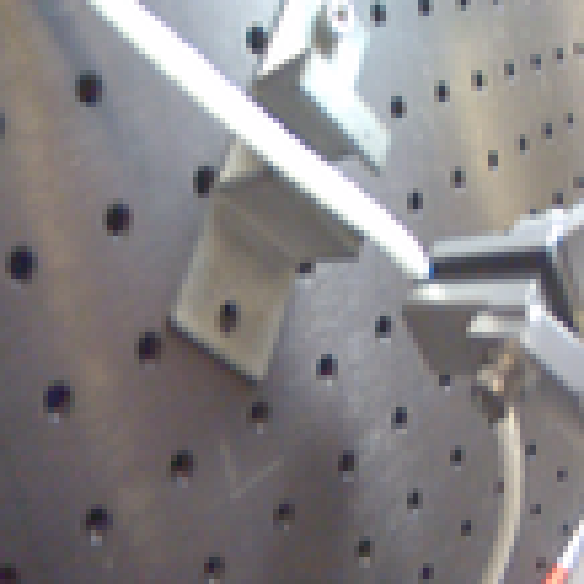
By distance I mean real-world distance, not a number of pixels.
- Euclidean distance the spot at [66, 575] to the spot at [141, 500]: 0.02m
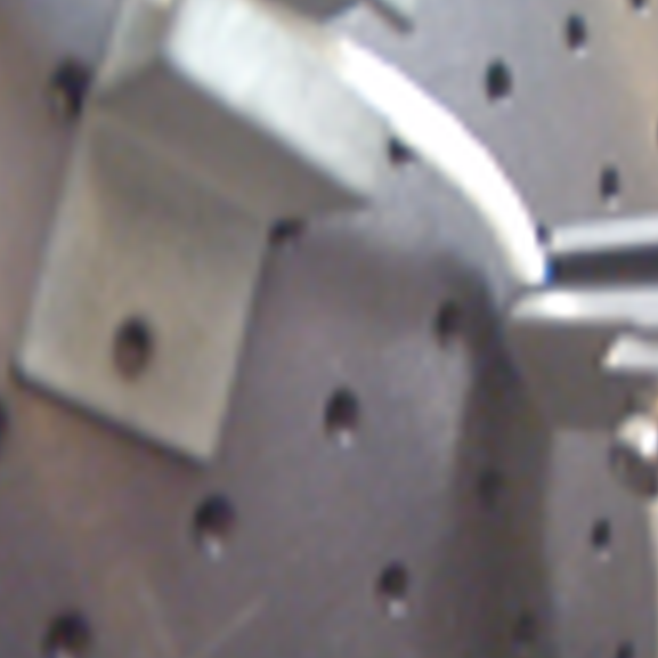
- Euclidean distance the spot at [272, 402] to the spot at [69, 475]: 0.03m
